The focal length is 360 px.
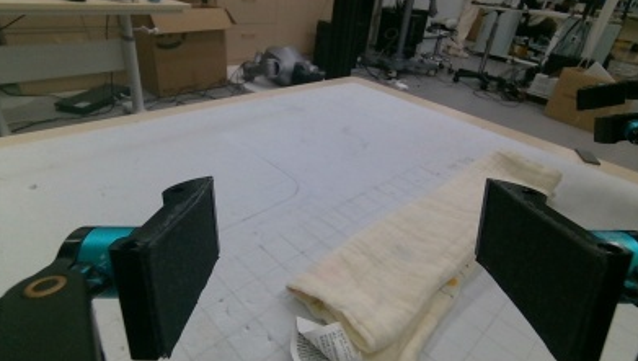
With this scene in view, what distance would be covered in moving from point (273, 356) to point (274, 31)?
3.231 meters

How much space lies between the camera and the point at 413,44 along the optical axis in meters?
3.731

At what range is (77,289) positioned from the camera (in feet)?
0.210

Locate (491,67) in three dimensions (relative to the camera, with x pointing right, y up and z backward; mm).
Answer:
(1904, 1242, -3916)

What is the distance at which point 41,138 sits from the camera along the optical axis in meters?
0.360

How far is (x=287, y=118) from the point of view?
1.556 ft

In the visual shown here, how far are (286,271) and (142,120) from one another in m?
0.303

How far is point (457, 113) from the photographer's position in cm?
61.0

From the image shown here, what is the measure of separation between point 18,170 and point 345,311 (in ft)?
1.024

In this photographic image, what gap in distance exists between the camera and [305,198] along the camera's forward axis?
31.7 centimetres

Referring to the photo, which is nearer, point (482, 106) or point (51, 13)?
point (51, 13)

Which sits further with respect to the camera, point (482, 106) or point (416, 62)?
point (416, 62)

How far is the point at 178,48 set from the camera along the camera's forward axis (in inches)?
87.45

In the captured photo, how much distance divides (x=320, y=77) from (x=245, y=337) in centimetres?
240.4

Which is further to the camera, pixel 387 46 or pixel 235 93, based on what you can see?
pixel 387 46

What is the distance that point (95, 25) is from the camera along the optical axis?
202.6cm

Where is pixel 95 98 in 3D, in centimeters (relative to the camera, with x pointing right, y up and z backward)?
(-130.9, 47.8, -204.0)
